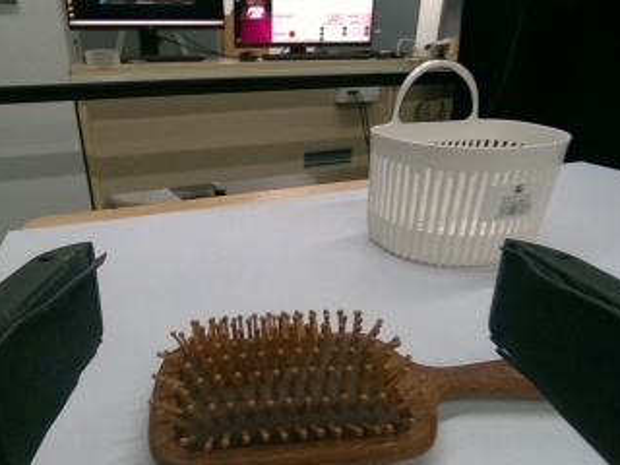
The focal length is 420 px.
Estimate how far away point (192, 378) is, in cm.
20.5
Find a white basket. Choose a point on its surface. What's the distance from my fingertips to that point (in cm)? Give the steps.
Where the fingertips would meet: pixel (286, 260), depth ≈ 11.4 cm
White basket: pixel (462, 173), depth ≈ 30.9 cm
Ahead = object depth - fingertip depth = 30.9 - 11.4 = 19.5 cm
Right of the fingertips ≈ 14.6 cm
Down from the fingertips ≈ -5.1 cm
Distance = √(ahead² + right² + down²) = √(19.5² + 14.6² + (-5.1)²) = 24.9 cm
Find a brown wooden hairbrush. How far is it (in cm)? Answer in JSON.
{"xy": [281, 390], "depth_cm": 19.9}
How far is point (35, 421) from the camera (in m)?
0.07
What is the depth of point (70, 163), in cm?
136.5
